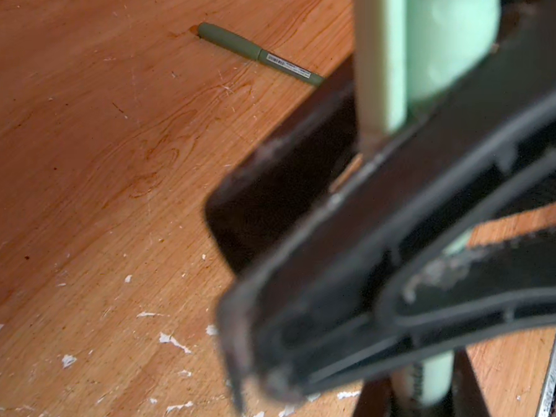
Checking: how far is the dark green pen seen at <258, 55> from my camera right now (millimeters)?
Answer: about 412 mm
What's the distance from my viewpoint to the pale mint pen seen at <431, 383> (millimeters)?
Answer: about 70 mm
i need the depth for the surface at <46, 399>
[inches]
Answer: about 12.7 in
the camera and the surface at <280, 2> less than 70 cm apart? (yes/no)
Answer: yes
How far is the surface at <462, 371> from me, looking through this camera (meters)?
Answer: about 0.074 m
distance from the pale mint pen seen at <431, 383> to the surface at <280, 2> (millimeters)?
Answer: about 442 mm
